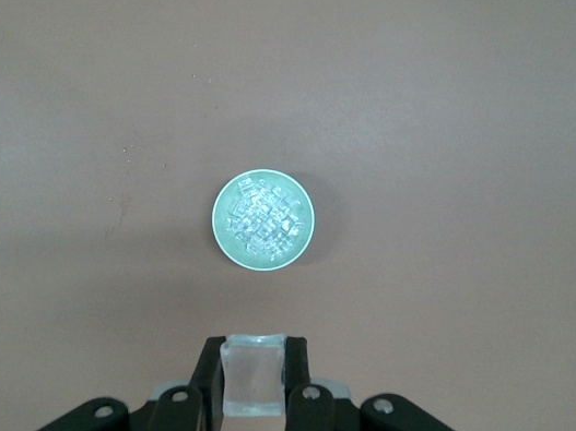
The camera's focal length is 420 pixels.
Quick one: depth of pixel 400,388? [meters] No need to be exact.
0.64
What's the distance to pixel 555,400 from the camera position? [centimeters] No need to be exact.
64
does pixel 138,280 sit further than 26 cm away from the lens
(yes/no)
yes
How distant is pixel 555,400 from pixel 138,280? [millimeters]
649
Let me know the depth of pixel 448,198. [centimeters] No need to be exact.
61
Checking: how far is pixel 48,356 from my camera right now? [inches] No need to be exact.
25
